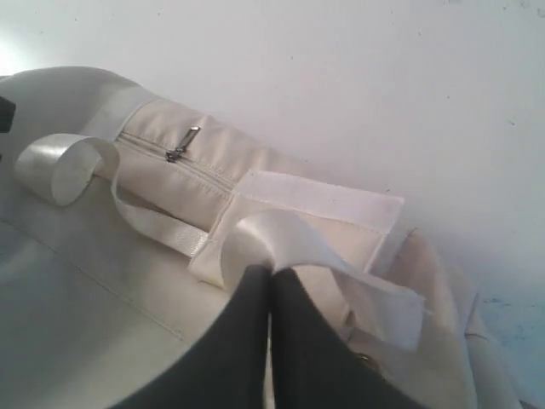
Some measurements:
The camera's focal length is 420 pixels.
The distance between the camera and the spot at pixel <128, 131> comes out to 0.342 meters.
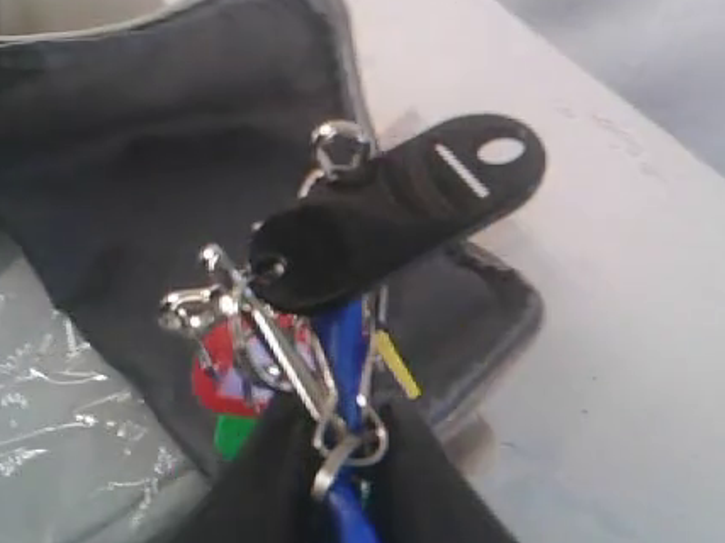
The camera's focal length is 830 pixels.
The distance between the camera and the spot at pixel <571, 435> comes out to 0.518 meters.
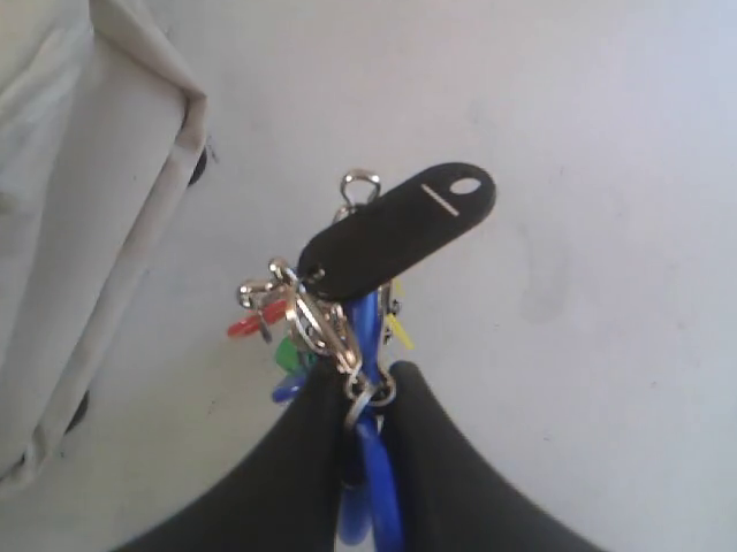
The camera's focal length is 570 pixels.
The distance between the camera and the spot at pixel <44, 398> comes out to 0.251 meters.
